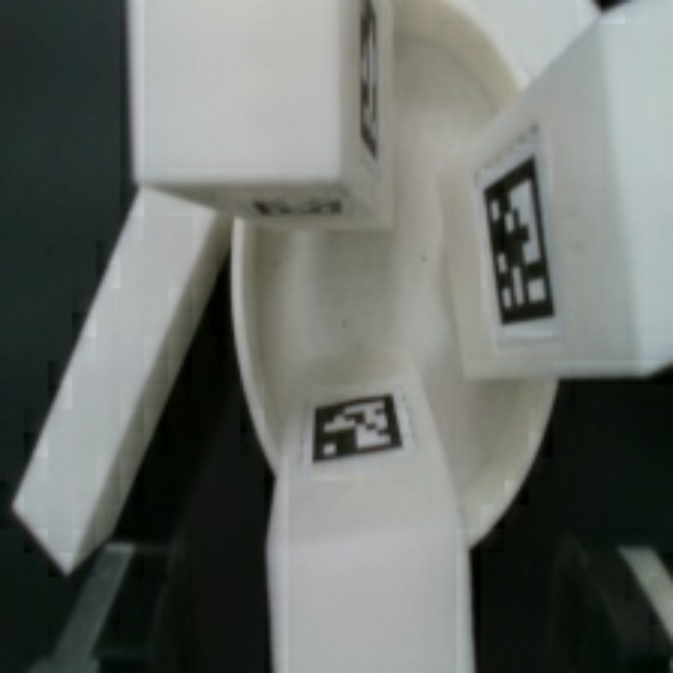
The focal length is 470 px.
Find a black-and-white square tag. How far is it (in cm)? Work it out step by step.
Position in the image: (362, 425)
Edges: (312, 434), (401, 420)
Span in pixels = sqrt((401 - 312)**2 + (434 - 420)**2) = 90 px
True span ~ 2.1 cm
Depth = focal length * true span / span in pixels = 470 * 2.1 / 90 = 11.0 cm
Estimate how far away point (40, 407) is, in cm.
17.3
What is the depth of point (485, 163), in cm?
12.2
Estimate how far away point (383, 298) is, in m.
0.16
